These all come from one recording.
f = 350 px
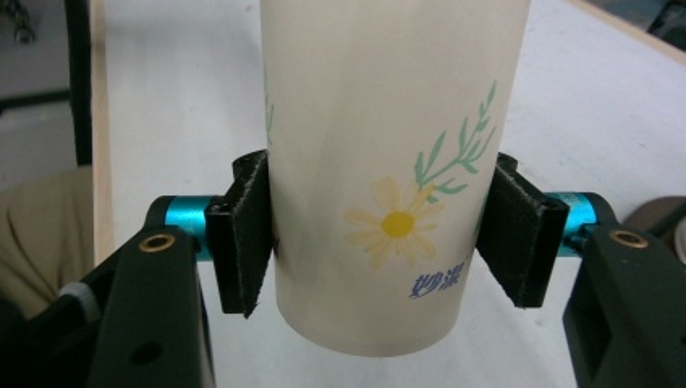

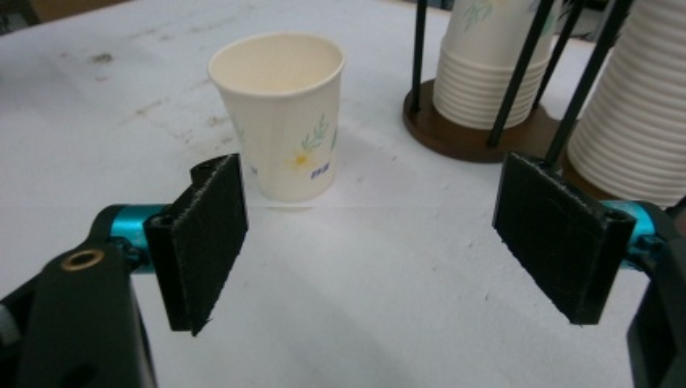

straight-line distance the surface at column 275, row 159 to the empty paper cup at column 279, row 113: 33 mm
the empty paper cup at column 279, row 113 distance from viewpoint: 167 mm
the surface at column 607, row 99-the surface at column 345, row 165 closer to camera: the surface at column 607, row 99
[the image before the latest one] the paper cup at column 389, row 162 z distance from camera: 62 mm
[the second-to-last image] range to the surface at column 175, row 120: 267 mm
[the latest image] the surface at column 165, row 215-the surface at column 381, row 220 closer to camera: the surface at column 165, row 215
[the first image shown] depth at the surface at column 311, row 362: 163 mm
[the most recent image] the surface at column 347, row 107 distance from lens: 296 mm
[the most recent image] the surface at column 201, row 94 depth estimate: 321 mm
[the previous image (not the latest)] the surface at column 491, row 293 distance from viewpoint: 186 mm
